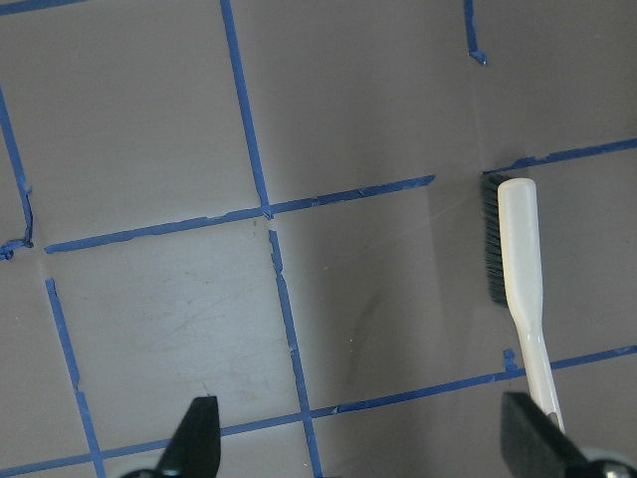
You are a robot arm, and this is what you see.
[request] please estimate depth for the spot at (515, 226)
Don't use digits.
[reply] forty-six centimetres
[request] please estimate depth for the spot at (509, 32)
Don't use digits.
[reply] forty-eight centimetres
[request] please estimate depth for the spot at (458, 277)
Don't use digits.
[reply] fifty-two centimetres
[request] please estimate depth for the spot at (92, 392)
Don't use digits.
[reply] fifty-one centimetres
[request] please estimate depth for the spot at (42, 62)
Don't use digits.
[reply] forty-six centimetres
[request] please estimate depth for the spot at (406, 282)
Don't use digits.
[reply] fifty-one centimetres
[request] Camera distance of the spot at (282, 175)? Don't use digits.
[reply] forty-nine centimetres
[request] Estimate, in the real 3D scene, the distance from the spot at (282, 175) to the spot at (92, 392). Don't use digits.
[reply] thirty-two centimetres
